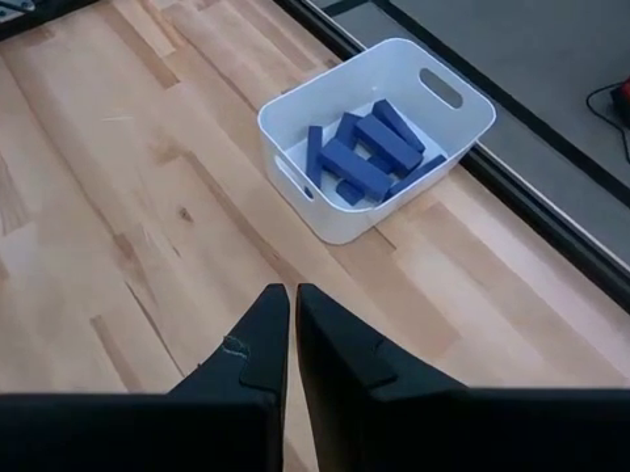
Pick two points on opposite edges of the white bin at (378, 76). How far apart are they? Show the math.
Physical size ≈ 20.6 cm
Edges: (280, 192), (452, 73)
Apparent size = √((452 - 280)² + (192 - 73)²) = 209 px
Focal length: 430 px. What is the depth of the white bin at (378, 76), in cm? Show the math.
Depth = focal length × physical size / apparent size = 430 × 20.6 / 209 = 42.4 cm
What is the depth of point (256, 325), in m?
0.080
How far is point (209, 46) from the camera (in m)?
0.548
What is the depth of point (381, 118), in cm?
45.9
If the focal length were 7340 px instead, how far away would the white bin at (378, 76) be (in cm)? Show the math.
Depth = focal length × physical size / apparent size = 7340 × 20.6 / 209 = 723.5 cm
